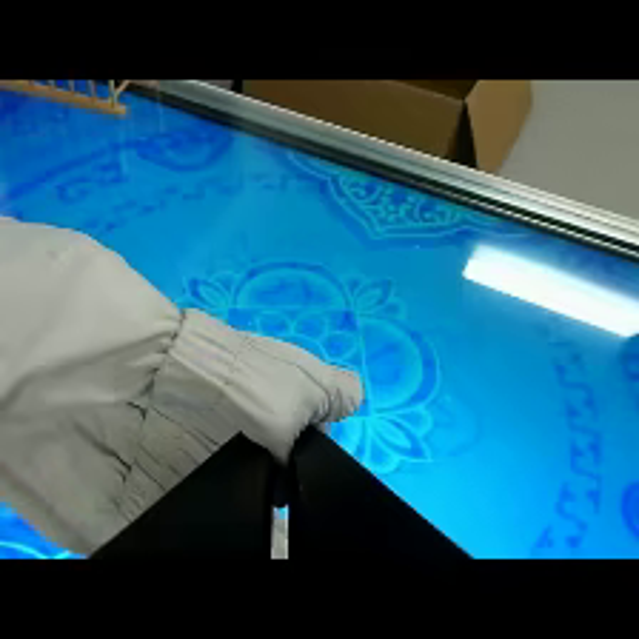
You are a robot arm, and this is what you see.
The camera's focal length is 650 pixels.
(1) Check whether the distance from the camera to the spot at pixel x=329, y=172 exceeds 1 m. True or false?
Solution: False.
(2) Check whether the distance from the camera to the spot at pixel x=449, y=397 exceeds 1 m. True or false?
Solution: False.
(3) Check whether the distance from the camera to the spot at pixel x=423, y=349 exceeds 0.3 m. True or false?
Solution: True.
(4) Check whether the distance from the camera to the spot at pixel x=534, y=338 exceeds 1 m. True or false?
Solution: False.
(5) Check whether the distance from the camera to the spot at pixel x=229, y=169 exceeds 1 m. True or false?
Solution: False.
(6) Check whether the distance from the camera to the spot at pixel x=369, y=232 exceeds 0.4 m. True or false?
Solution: True.
